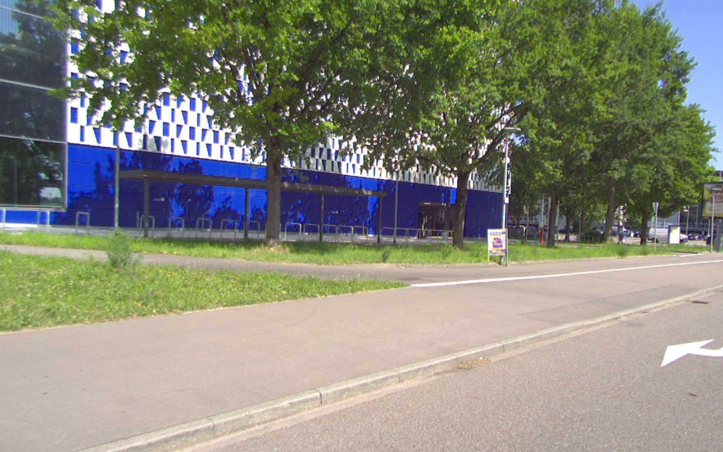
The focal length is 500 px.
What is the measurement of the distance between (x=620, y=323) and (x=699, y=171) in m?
39.4

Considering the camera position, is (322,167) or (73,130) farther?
(322,167)

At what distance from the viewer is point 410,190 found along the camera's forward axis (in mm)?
41060

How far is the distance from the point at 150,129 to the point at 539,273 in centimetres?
2048

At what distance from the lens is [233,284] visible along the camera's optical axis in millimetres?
8946

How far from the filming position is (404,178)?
4044 centimetres

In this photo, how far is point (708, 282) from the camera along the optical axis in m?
14.7

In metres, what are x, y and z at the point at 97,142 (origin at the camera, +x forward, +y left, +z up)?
(24.08, 12.55, 3.83)

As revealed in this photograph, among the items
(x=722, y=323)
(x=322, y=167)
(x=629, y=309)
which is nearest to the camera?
(x=722, y=323)

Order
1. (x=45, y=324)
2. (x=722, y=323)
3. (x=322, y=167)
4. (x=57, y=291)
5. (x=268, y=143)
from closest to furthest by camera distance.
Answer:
(x=45, y=324), (x=57, y=291), (x=722, y=323), (x=268, y=143), (x=322, y=167)

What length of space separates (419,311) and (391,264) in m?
6.28

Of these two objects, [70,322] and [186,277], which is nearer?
[70,322]

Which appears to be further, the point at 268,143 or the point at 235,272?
the point at 268,143

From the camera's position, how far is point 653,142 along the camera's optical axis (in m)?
28.6

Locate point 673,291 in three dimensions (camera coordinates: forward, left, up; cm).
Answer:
(1243, -796, -159)

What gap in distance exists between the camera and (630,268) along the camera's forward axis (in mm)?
18137

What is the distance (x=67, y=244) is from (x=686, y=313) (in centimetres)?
1492

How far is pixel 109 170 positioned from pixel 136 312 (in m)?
20.3

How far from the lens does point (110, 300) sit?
7.05 m

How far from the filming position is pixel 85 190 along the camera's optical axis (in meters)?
23.7

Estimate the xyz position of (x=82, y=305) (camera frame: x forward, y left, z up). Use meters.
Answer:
(6.63, 3.67, -1.00)

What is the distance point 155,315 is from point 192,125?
2254 centimetres

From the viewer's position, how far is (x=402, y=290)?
32.0 ft
